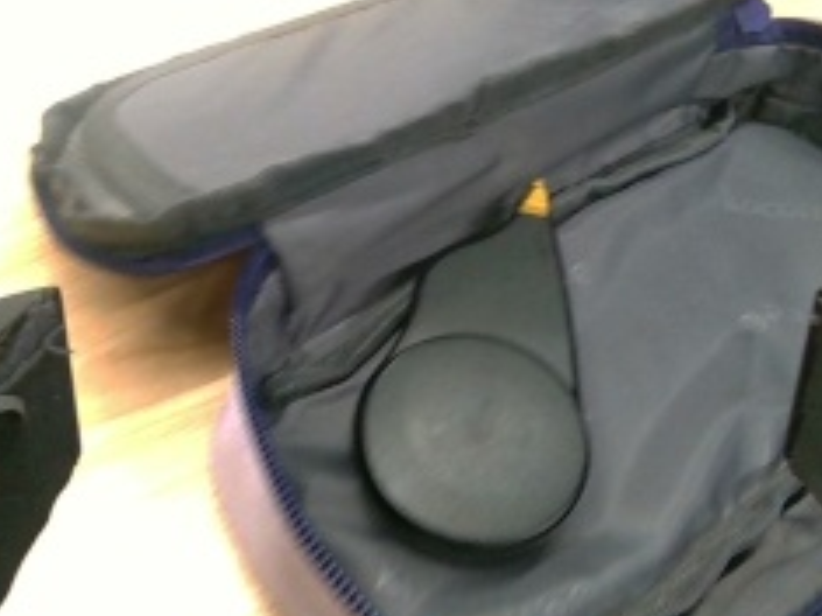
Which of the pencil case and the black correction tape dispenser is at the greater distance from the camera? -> The pencil case
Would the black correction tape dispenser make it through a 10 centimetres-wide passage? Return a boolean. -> True
